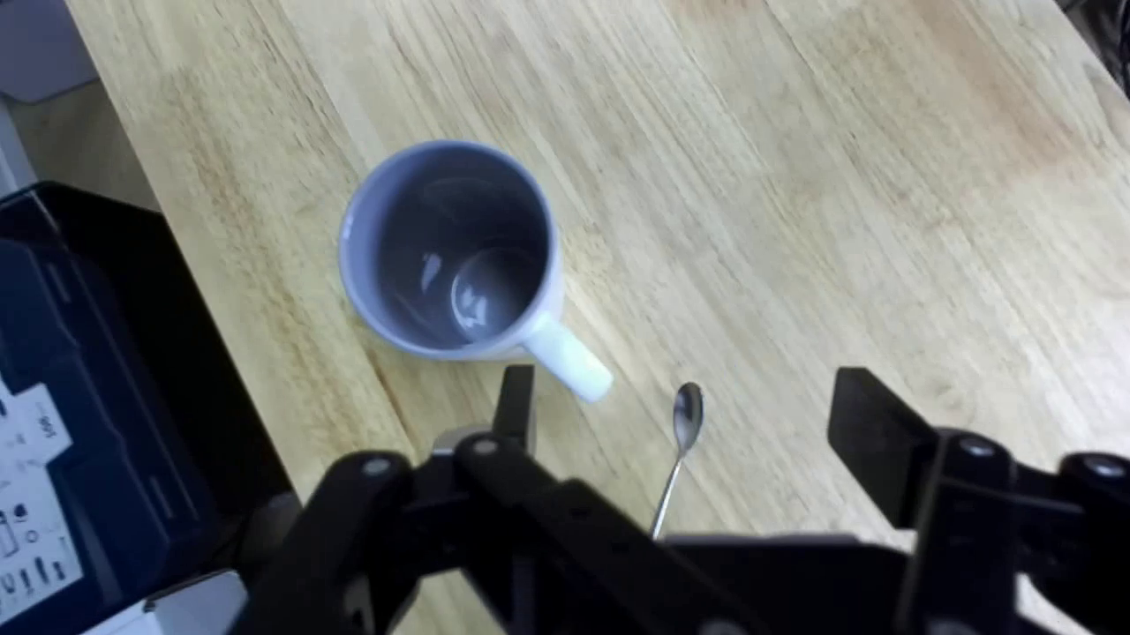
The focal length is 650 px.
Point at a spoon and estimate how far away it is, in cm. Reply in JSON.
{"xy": [689, 398], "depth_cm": 35.6}
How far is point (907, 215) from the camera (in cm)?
36.0
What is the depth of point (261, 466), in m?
0.838
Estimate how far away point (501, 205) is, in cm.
29.9
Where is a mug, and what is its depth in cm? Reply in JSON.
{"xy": [448, 257], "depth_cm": 34.6}
